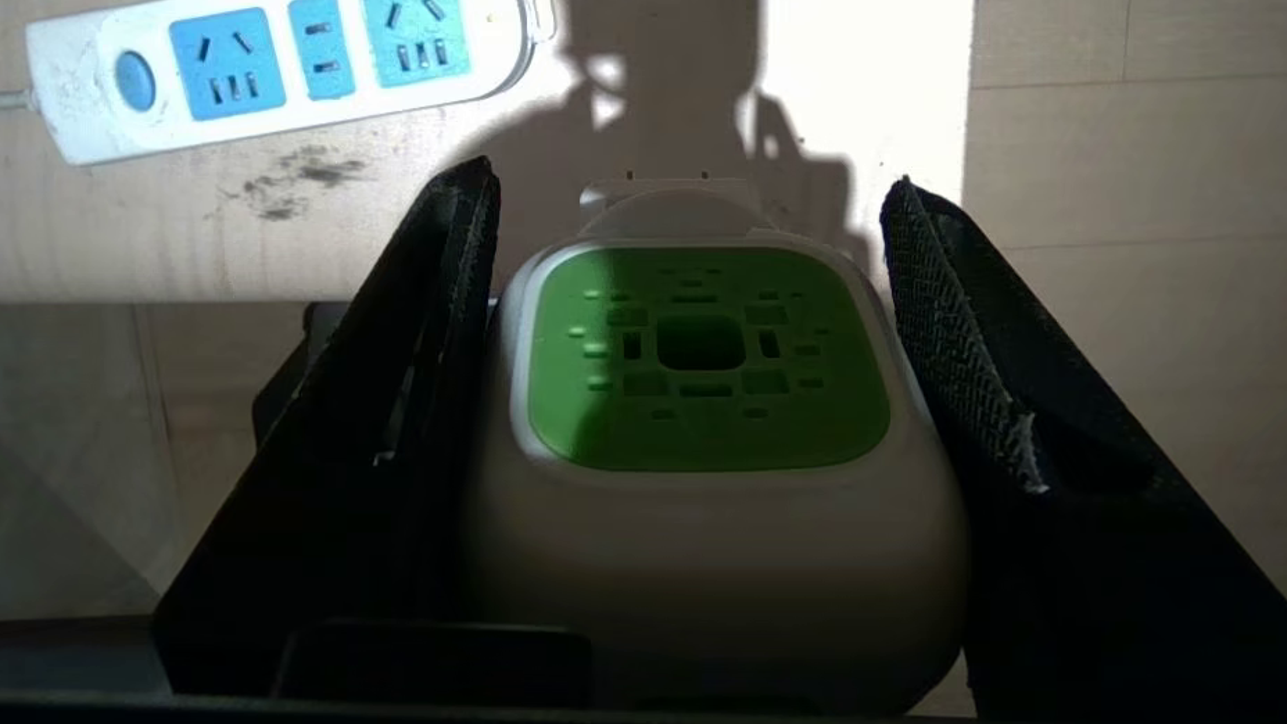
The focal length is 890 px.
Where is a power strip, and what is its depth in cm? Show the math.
Pixel: (400, 33)
Opposite edges: (35, 95), (549, 8)
Apparent size = √((549 − 35)² + (95 − 8)²) = 521 px
Actual size ≈ 19.8 cm
Depth = focal length × actual size / apparent size = 890 × 19.8 / 521 = 33.8 cm
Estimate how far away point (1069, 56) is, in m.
1.108
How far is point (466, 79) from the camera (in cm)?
33.1
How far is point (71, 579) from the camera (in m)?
1.389
